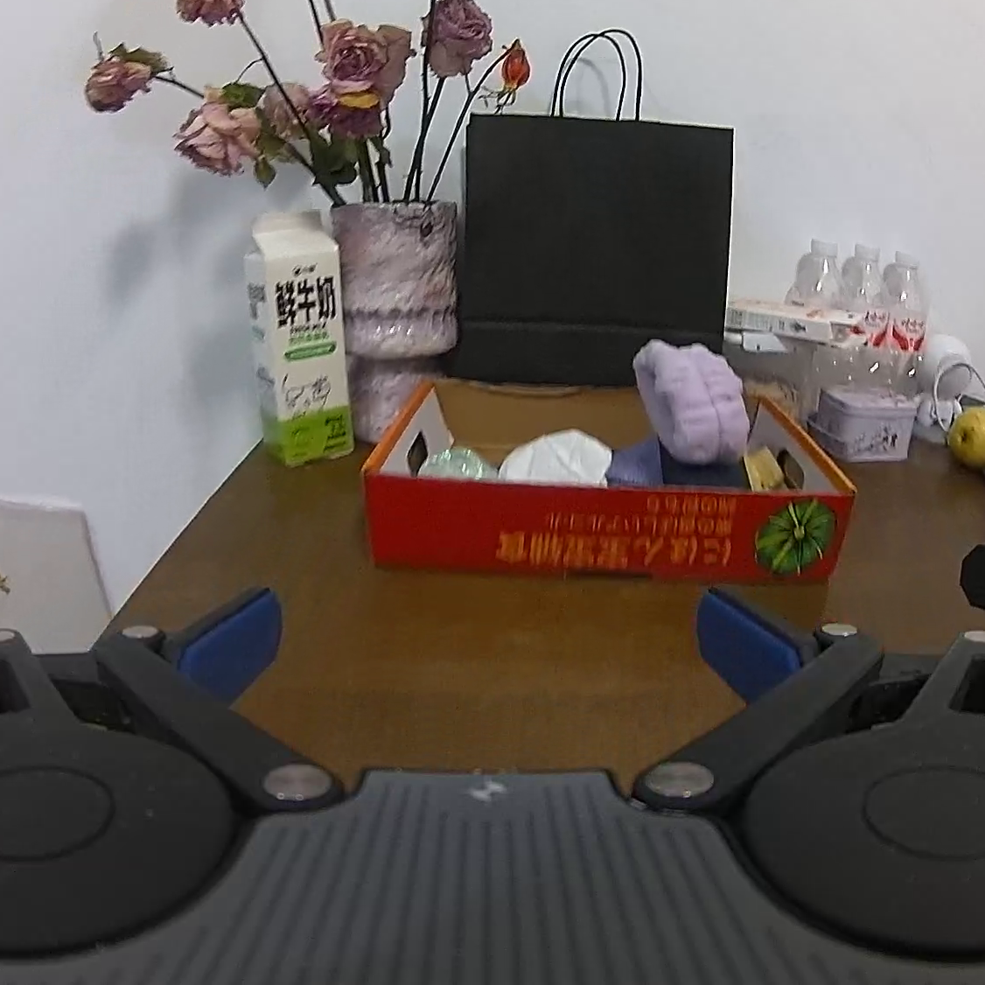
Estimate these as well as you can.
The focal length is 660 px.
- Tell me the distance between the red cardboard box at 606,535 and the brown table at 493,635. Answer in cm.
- approx. 9.8 cm
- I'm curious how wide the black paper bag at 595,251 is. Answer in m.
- approx. 0.257 m
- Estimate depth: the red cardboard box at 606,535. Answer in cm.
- approx. 41.1 cm
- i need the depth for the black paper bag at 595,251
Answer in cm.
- approx. 59.0 cm
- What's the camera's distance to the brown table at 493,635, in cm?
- approx. 37.0 cm
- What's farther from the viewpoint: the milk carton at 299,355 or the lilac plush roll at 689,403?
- the milk carton
